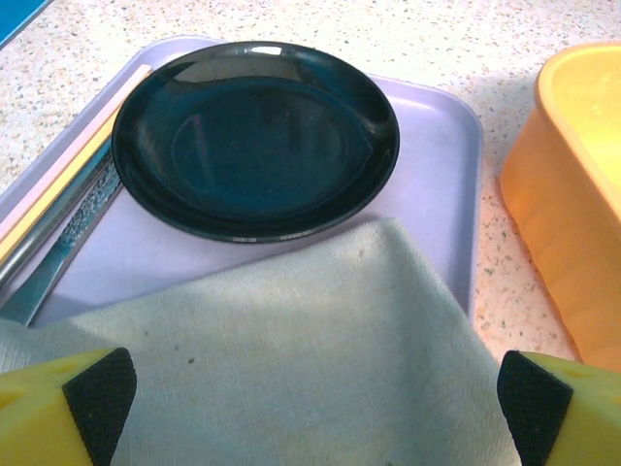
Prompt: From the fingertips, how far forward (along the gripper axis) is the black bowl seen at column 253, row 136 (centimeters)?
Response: roughly 14.1 cm

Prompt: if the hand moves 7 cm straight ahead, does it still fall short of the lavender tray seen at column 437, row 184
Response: yes

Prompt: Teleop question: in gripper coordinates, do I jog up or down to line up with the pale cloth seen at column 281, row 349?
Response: down

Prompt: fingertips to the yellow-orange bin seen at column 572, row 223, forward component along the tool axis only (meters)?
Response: roughly 0.070 m

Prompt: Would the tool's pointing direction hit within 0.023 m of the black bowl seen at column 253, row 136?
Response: no

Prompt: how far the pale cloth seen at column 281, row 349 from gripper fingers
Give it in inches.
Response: roughly 2.0 in

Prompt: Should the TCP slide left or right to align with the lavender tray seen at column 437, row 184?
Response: right

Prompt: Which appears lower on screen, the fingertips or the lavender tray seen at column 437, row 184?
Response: the fingertips

